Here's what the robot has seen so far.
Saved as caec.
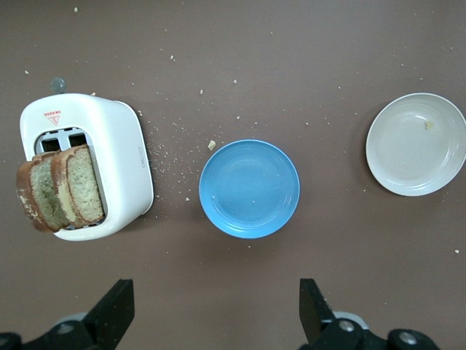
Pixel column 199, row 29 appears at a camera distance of 0.535 meters.
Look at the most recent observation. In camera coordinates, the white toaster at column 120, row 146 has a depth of 0.447 meters.
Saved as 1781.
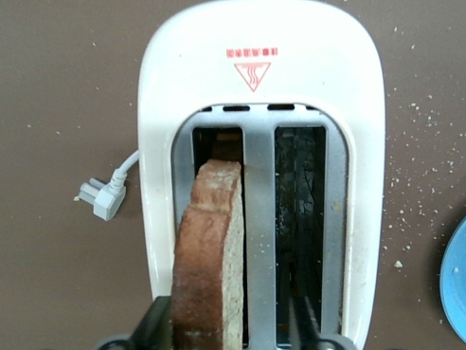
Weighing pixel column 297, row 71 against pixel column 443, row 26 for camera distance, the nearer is pixel column 297, row 71.
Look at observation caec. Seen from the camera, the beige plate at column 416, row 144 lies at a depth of 0.553 meters.
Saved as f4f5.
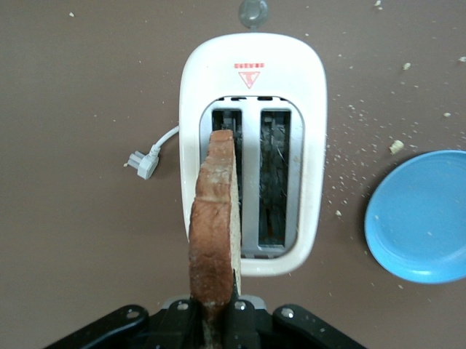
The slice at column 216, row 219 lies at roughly 0.118 meters from the camera.
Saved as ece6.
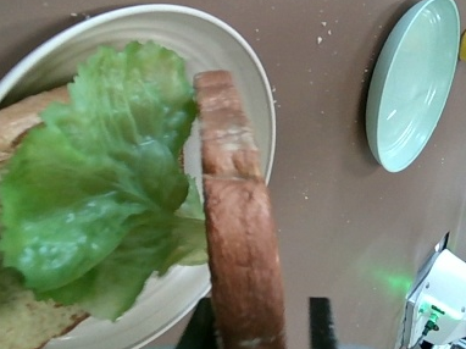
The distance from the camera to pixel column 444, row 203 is 0.878 meters.
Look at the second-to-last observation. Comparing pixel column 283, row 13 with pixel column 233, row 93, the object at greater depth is pixel column 283, row 13.
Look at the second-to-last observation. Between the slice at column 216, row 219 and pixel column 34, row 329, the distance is 0.600 meters.
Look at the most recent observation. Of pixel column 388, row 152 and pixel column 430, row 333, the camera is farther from pixel column 430, row 333.
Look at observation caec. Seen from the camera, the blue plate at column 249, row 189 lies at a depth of 0.577 meters.
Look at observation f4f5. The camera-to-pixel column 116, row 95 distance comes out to 0.397 meters.
